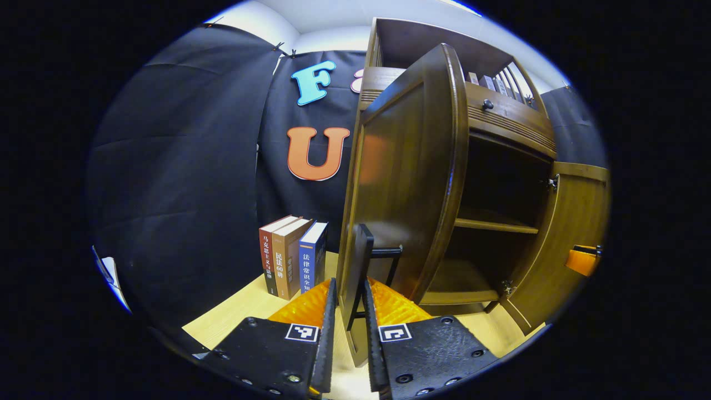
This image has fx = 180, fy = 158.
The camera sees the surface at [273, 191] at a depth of 83.7 centimetres.
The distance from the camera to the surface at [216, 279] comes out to 55.2 centimetres.
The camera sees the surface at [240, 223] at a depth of 68.3 centimetres.
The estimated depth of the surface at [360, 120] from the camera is 30.6 centimetres.
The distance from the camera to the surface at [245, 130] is 62.8 centimetres.
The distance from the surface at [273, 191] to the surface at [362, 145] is 67.5 centimetres.
